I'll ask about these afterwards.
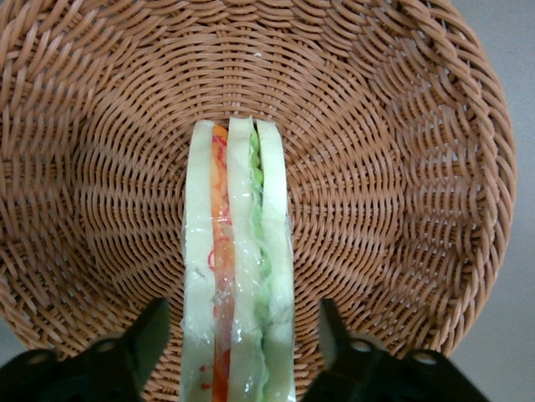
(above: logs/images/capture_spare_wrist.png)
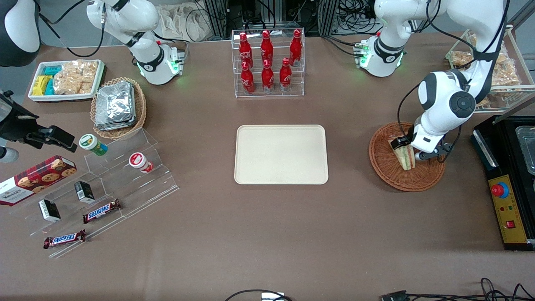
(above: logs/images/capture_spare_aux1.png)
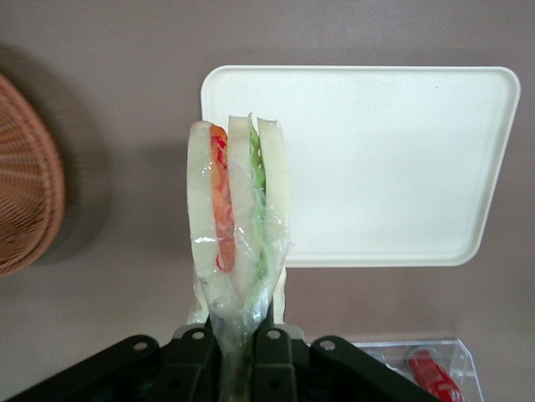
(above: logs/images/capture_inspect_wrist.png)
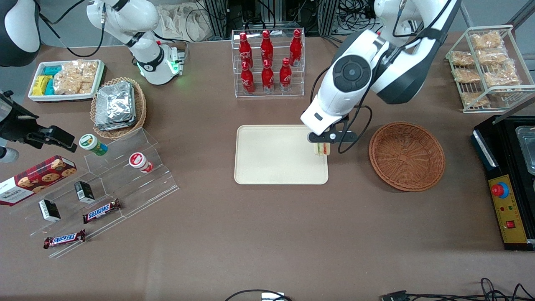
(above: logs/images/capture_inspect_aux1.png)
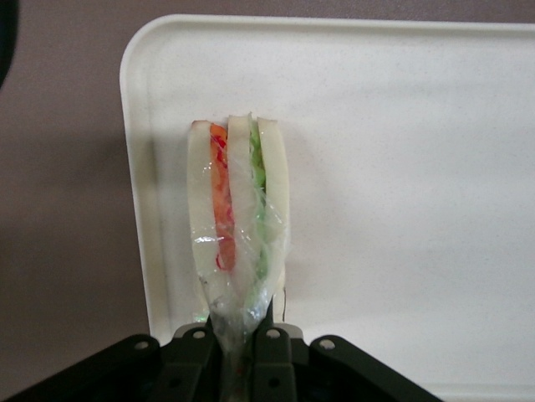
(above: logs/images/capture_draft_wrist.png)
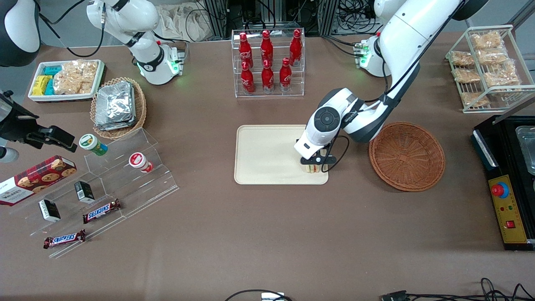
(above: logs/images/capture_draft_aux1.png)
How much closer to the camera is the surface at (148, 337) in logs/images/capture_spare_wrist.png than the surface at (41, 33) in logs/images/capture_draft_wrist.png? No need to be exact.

5cm

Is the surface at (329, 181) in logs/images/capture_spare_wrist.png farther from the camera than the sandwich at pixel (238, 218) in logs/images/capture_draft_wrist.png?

yep

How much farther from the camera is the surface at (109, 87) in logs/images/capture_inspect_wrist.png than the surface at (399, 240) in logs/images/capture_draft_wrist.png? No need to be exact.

17cm

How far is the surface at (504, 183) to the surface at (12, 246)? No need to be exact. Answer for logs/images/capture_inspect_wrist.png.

66cm

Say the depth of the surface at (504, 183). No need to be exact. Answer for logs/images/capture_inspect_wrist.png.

43cm

